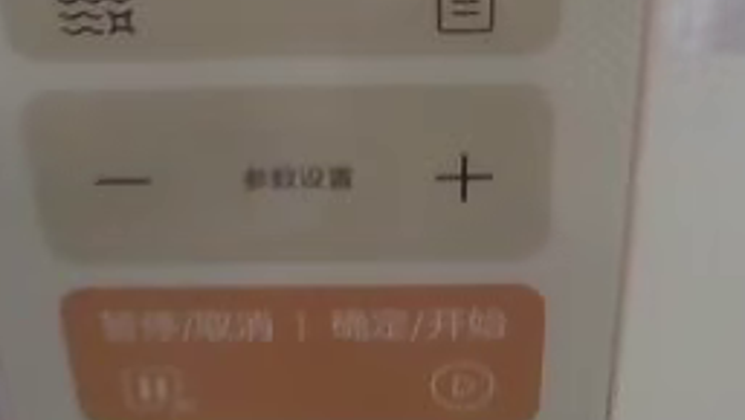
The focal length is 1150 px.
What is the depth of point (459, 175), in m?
0.128
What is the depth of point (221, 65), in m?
0.122
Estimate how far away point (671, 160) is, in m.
0.355
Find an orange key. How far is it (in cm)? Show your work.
Position in the image: (297, 357)
Edge pixels: (68, 357), (543, 357)
Apparent size = 543 - 68 = 475 px
True size ≈ 5.9 cm
Depth = focal length * true size / apparent size = 1150 * 5.9 / 475 = 14.3 cm
